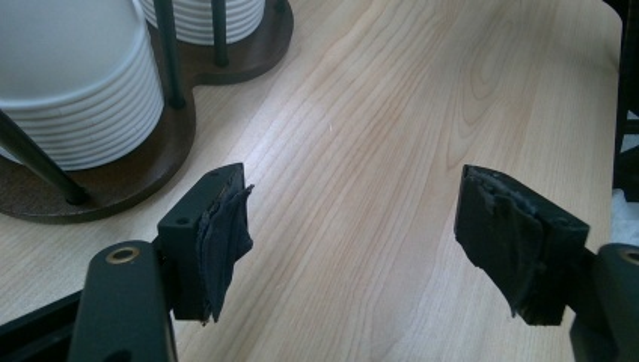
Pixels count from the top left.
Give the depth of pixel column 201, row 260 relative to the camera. 7.2 cm
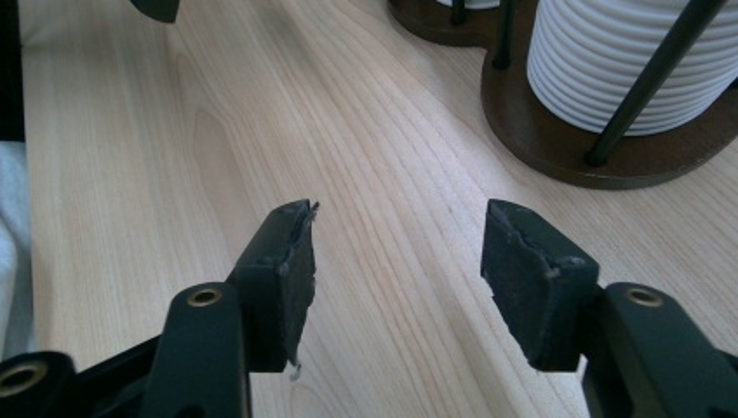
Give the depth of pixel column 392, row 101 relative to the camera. 20.3 cm
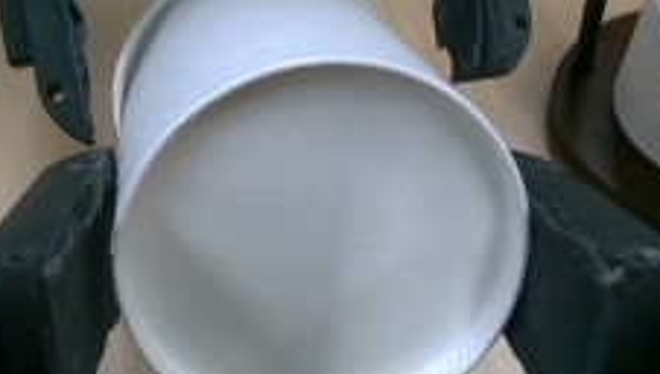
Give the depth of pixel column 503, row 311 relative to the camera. 8.6 cm
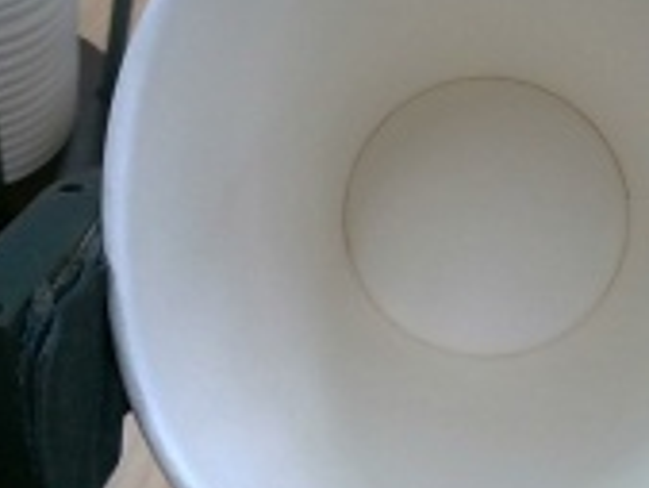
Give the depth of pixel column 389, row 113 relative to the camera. 13.4 cm
